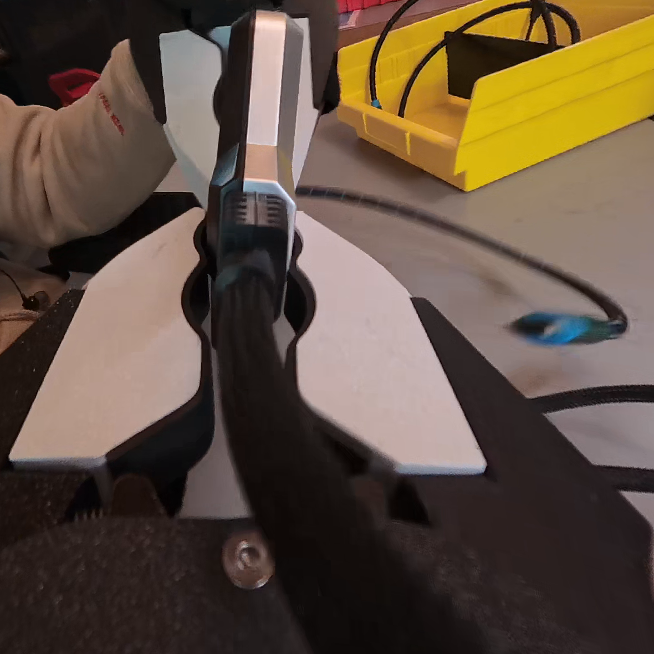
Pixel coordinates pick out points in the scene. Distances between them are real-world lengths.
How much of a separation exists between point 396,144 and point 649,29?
20.8 centimetres

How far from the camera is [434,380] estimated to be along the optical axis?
83mm

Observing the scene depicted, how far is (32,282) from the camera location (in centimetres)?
39.2

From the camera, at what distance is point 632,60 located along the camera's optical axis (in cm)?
38.3

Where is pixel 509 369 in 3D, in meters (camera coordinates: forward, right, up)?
(0.277, 0.097, -0.019)

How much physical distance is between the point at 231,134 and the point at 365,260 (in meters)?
0.044

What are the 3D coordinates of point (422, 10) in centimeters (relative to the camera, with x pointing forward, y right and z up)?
(70.3, 16.1, 53.5)

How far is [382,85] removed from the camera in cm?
49.8

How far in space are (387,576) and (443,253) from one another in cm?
31.9

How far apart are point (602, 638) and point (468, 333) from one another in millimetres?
245

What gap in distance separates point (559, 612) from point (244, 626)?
35mm

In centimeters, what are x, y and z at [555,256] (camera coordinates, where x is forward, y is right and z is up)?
(33.7, 15.4, 5.4)

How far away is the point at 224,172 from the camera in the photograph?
96 mm

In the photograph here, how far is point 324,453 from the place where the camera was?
64 mm

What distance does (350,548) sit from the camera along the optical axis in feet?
0.187

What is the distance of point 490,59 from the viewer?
0.466m

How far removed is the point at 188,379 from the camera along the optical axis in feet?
0.244
